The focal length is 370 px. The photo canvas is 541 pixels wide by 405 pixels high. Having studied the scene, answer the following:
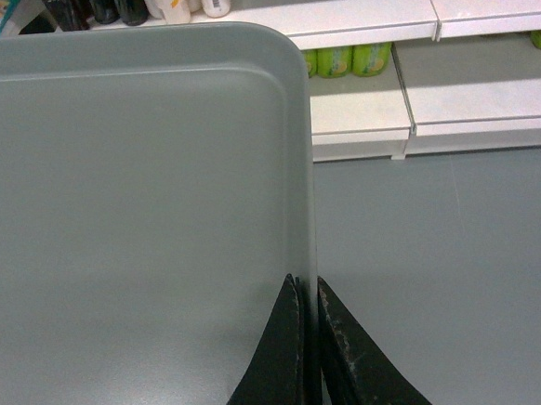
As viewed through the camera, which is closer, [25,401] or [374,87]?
[25,401]

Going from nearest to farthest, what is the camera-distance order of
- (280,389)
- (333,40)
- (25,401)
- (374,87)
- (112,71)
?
(280,389)
(25,401)
(112,71)
(333,40)
(374,87)

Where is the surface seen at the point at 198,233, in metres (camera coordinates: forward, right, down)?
(0.117, -0.023, 0.010)

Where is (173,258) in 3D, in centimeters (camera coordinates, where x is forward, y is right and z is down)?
(11.3, -3.0, 1.7)

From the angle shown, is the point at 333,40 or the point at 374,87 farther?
the point at 374,87

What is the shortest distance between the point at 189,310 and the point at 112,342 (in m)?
0.02

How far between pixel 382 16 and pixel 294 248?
2.743ft

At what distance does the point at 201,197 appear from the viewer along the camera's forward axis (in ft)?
0.41

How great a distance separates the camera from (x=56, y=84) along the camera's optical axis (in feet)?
0.53

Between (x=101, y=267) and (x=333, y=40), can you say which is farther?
(x=333, y=40)

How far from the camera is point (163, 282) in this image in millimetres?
109

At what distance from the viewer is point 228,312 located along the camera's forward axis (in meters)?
0.10

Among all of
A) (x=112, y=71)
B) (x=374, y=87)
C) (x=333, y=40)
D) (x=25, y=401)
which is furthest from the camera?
(x=374, y=87)

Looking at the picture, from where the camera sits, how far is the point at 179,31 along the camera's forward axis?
0.521 feet

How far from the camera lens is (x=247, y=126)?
0.458ft

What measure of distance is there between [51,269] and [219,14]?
86.5 centimetres

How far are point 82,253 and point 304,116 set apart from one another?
0.280ft

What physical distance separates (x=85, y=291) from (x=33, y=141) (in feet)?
0.24

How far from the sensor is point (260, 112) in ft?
0.47

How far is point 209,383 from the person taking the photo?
9.5 cm

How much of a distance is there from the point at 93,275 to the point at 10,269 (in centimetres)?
2.8

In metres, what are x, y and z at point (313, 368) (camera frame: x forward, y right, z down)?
(0.086, 0.010, 0.039)

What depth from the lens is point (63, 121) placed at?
149 millimetres
